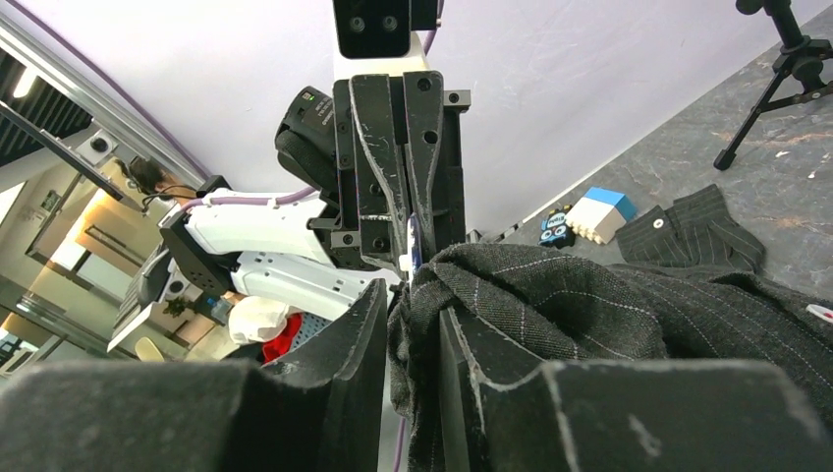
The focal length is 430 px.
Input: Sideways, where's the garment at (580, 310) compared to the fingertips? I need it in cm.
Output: Measured left/right from the fingertips, the garment at (580, 310) sits 4.4cm right.
